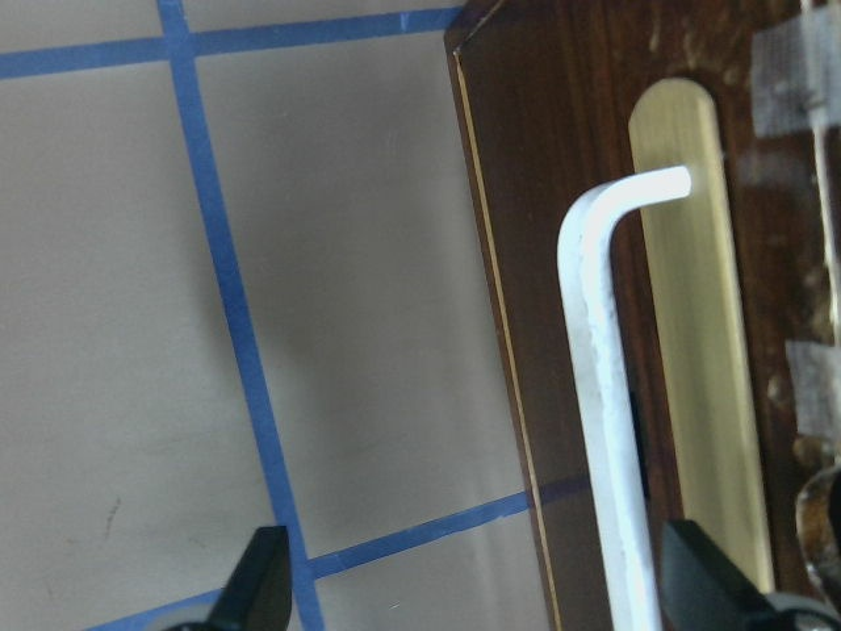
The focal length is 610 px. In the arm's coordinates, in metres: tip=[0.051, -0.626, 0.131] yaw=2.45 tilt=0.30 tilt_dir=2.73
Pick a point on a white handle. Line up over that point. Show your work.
White handle: at (595, 393)
Where the gripper would land: (370, 431)
Gap right in the picture ≈ 0.027 m
Gap up in the picture ≈ 0.038 m
Picture right, in the arm's axes = (cos(yaw), sin(yaw)) = (cos(2.45), sin(2.45)) = (-0.770, 0.638)
Picture up, in the arm's axes = (-sin(yaw), cos(yaw)) = (-0.638, -0.770)
Move = gap right × picture right + gap up × picture up = 0.027 × (-0.770, 0.638) + 0.038 × (-0.638, -0.770) = (-0.045, -0.012) m
New position = tip + move = (0.051, -0.626) + (-0.045, -0.012) = (0.006, -0.638) m
Length of the move = √((-0.045)² + (-0.012)²) = 0.047 m
Lined up already (within 0.02 m)? 0.047 ≥ 0.02, so no
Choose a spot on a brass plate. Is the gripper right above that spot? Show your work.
Brass plate: at (697, 330)
Where the gripper would land: (370, 431)
Gap right in the picture ≈ 0.055 m
Gap up in the picture ≈ 0.052 m
Picture right, in the arm's axes = (cos(yaw), sin(yaw)) = (cos(2.45), sin(2.45)) = (-0.770, 0.638)
Picture up, in the arm's axes = (-sin(yaw), cos(yaw)) = (-0.638, -0.770)
Move = gap right × picture right + gap up × picture up = 0.055 × (-0.770, 0.638) + 0.052 × (-0.638, -0.770) = (-0.076, -0.005) m
New position = tip + move = (0.051, -0.626) + (-0.076, -0.005) = (-0.025, -0.631) m
Length of the move = √((-0.076)² + (-0.005)²) = 0.076 m
Lined up (within 0.02 m)? 0.076 ≥ 0.02, so no
